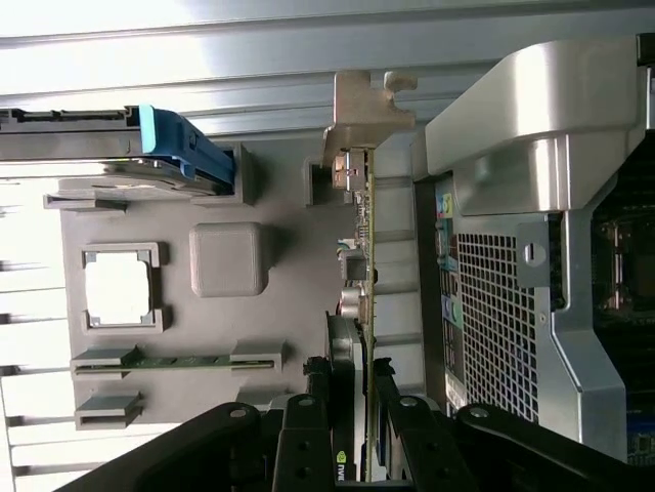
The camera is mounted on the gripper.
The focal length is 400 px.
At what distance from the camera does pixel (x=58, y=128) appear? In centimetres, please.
14
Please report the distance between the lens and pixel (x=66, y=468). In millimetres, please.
314
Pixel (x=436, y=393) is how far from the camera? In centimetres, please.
29
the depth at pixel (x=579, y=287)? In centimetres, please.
15
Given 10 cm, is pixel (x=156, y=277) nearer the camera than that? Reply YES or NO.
NO
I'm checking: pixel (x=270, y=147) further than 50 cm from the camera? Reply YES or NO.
NO
